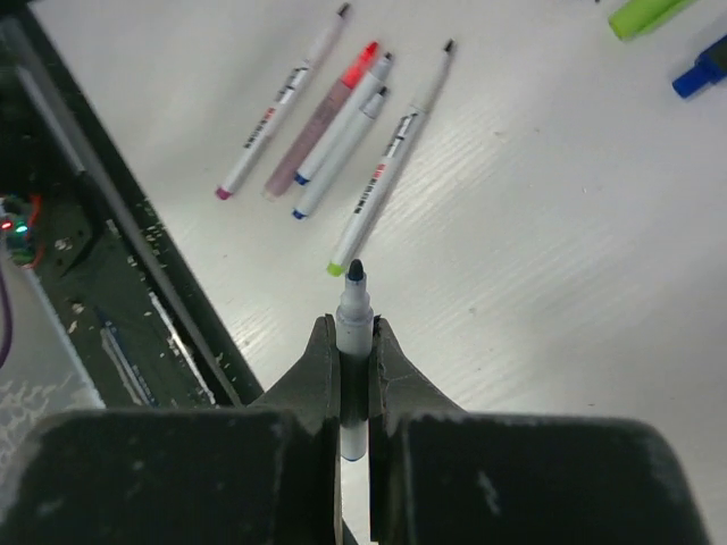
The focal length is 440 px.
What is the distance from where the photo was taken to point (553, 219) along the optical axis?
205 millimetres

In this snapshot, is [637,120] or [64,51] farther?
[64,51]

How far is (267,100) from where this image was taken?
26.5 centimetres

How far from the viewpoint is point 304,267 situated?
0.884 ft

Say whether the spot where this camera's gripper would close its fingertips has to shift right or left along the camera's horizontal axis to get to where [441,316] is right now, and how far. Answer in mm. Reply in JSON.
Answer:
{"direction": "right", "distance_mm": 43}

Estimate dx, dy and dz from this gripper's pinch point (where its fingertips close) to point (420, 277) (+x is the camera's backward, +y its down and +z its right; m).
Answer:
(-0.088, -0.015, 0.033)

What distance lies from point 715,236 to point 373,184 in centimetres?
15.2

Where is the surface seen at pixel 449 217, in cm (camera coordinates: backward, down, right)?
(-22.6, -2.9, 4.4)

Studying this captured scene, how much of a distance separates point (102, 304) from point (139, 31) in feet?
0.681

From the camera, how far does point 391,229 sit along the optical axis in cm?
24.1

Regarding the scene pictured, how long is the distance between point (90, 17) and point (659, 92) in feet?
1.225

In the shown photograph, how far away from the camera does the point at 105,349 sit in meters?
0.359

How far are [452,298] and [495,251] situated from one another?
1.29 inches

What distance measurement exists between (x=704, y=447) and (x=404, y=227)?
0.550 feet

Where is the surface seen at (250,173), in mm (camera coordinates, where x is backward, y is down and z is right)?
(-277, -63, -71)

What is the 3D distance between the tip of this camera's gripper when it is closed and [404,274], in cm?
9.6

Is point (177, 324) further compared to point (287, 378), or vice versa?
point (177, 324)

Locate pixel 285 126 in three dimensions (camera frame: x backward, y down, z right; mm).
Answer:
(-261, -87, -46)

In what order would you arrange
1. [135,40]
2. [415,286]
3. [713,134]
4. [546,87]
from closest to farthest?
[713,134], [546,87], [415,286], [135,40]

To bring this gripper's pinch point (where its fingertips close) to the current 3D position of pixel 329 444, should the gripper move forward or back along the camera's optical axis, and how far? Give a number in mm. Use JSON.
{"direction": "back", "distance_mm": 102}

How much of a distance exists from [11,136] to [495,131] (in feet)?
1.188

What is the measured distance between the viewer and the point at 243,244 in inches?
11.36

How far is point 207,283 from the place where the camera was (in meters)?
0.308

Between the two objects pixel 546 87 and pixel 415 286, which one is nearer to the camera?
pixel 546 87

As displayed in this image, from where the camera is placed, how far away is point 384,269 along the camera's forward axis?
0.807 feet

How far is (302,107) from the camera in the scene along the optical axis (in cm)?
25.4

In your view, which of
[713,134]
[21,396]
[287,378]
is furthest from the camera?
[21,396]
